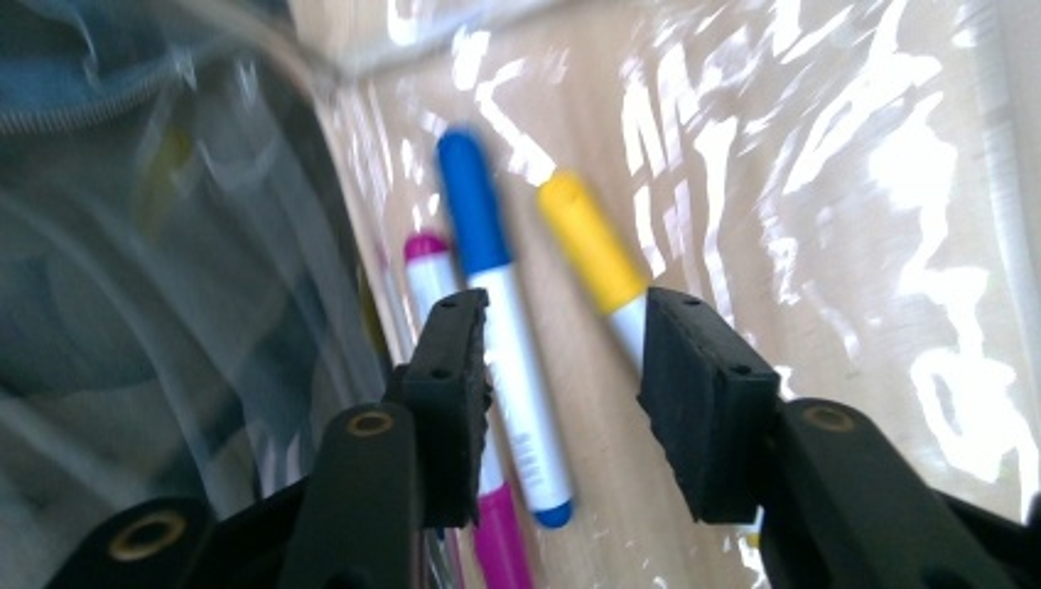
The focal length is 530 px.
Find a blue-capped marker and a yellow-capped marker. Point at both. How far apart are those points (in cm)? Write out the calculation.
Blue-capped marker: pixel (519, 384), depth: about 17.5 cm
Yellow-capped marker: pixel (612, 276), depth: about 16.4 cm
Difference across the image: about 4.5 cm
Depth difference = 17.5 - 16.4 = 1.1 cm
Straight-line distance = sqrt(difference across the image^2 + depth difference^2) = sqrt(4.5^2 + 1.1^2) = 4.6 cm
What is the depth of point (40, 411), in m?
0.183
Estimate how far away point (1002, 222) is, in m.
0.157
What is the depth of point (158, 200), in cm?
22.2
